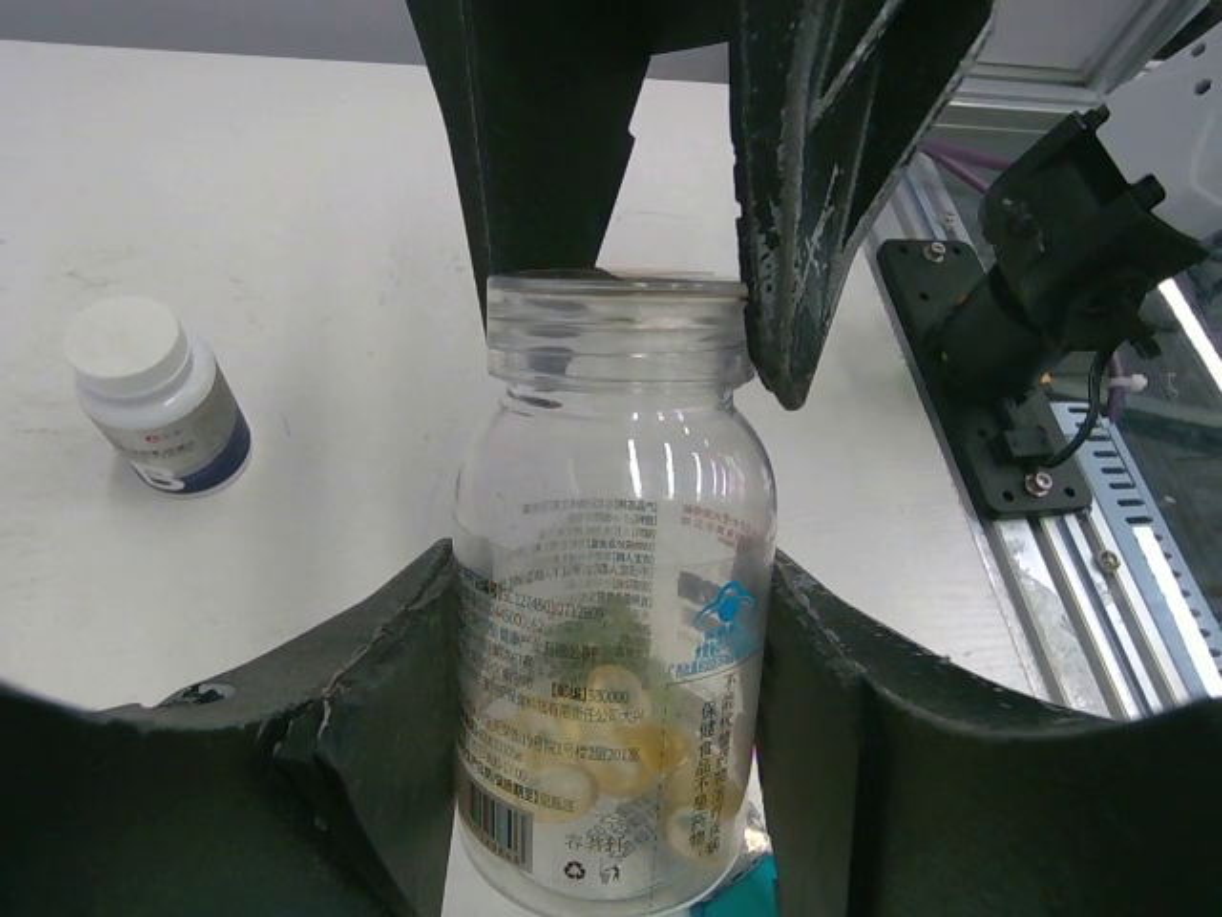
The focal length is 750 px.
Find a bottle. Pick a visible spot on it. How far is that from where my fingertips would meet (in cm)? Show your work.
Where the fingertips would meet: at (612, 557), depth ≈ 14.9 cm
Bottle: at (617, 501), depth ≈ 9.7 cm
Ahead = object depth - fingertip depth = 9.7 - 14.9 = -5.2 cm
Right of the fingertips ≈ 0.1 cm
Down from the fingertips ≈ -1.3 cm
Total distance = √(ahead² + right² + down²) = √((-5.2)² + 0.1² + (-1.3)²) = 5.4 cm
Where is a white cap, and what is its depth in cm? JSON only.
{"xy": [125, 344], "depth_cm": 26.9}
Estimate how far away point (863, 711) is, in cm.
7.5
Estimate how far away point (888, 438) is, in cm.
41.5
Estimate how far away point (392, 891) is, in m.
0.090
